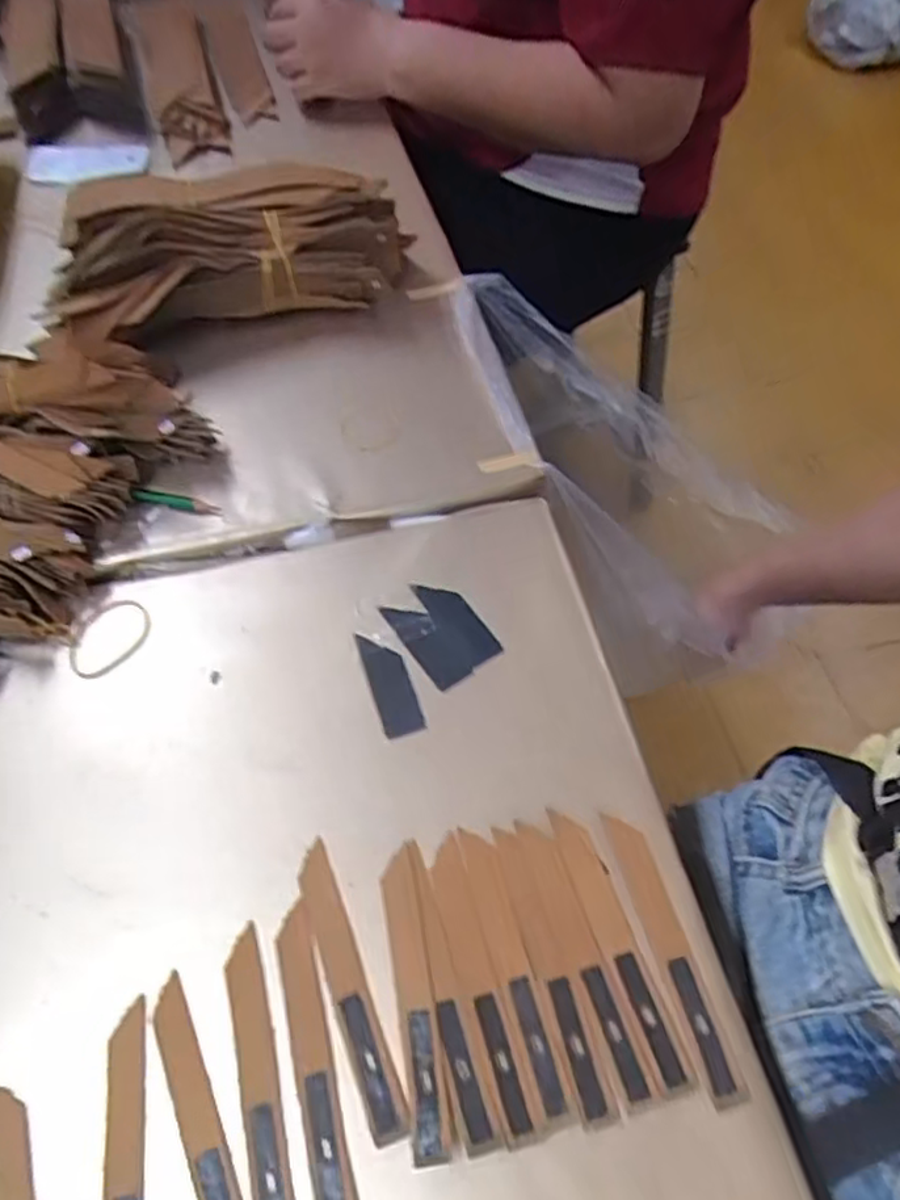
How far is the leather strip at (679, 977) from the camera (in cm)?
35.9
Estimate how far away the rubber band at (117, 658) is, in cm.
44.8
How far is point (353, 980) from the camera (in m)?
0.35
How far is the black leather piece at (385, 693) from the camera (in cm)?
43.7
